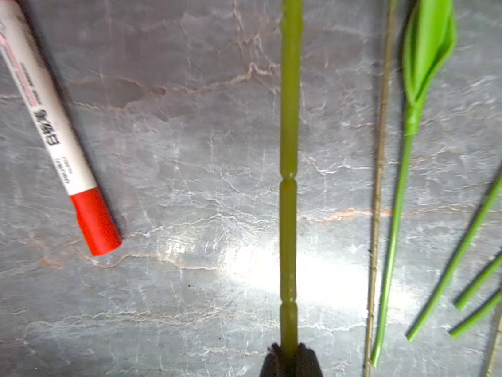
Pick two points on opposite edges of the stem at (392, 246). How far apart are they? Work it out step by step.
True span: about 16.5 cm
Edge pixels: (375, 365), (409, 134)
Span in pixels = sqrt((409 - 375)^2 + (365 - 134)^2) = 233 px
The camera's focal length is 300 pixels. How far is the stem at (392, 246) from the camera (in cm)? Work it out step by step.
Distance = focal length * true span / span in pixels = 300 * 16.5 / 233 = 21.2 cm
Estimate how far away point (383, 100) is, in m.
0.191
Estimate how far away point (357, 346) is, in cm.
23.1
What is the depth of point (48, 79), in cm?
16.7
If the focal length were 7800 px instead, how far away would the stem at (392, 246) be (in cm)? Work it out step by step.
Distance = focal length * true span / span in pixels = 7800 * 16.5 / 233 = 552.4 cm
